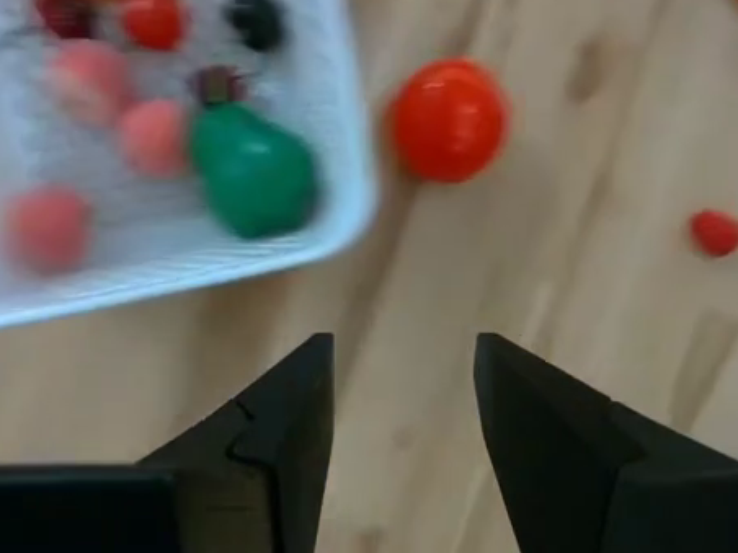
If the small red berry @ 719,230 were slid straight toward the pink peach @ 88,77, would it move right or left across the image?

left

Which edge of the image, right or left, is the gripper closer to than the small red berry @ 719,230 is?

left

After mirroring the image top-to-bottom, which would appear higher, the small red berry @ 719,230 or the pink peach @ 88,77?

the small red berry

